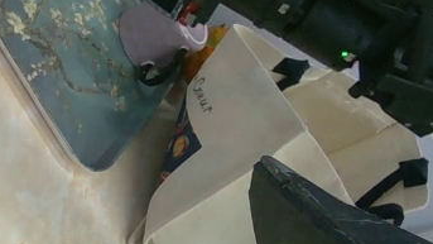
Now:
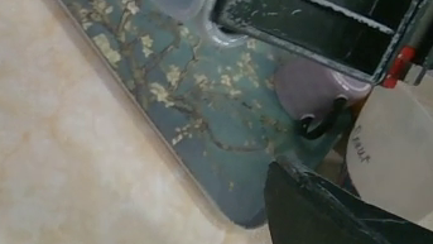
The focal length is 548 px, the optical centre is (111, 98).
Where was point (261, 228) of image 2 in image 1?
[106, 170]
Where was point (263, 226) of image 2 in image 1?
[108, 169]
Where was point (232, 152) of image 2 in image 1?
[82, 93]
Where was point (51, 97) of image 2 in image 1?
out of view
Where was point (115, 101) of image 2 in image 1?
out of view
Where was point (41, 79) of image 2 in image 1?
out of view
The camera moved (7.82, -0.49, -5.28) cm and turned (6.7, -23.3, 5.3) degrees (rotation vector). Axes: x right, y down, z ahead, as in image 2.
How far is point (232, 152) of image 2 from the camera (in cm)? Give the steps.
Match in image 1: (82, 93)
Lens distortion: small
With the camera's turn undone = (82, 93) rotated by (-6.7, 23.3, -5.3) degrees = (317, 152)
Disparity in x = 317 - 232 = 85 px
Pixels from centre = 317 - 111 = 206 px
Depth = (focal length * move right - pixels from centre * move ahead) / disparity = (548 * 7.82 - 206 * (-5.28)) / 85 = (4285.36 - (-1087.68)) / 85 = 5373.04 / 85 = 63.2 cm
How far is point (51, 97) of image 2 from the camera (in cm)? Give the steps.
Match in image 1: out of view, so can't triangulate
Depth by eye: about 56.4 cm
